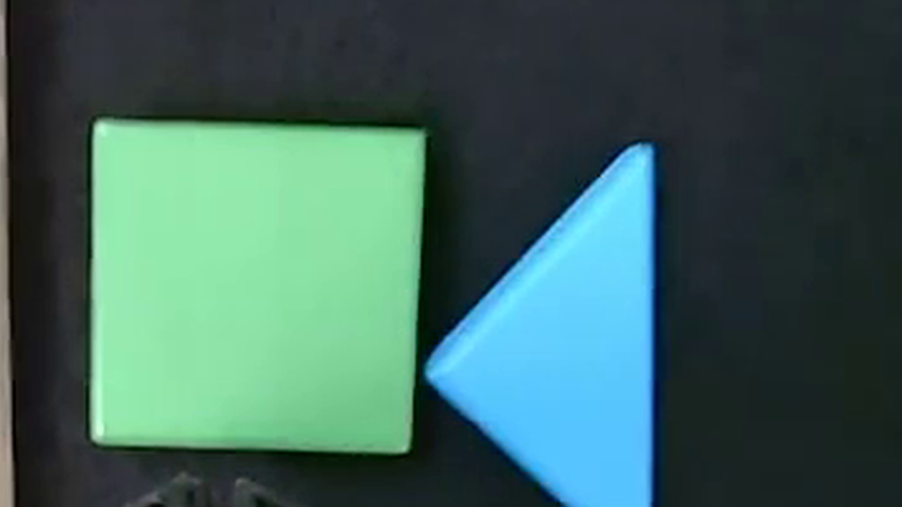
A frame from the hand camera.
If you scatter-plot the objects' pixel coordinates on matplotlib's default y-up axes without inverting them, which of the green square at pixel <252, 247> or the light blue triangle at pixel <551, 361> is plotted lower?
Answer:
the green square
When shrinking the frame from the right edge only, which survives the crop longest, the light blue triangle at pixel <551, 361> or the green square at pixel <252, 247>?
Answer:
the green square
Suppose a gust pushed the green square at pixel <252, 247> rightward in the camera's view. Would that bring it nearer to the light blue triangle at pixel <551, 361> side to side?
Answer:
yes
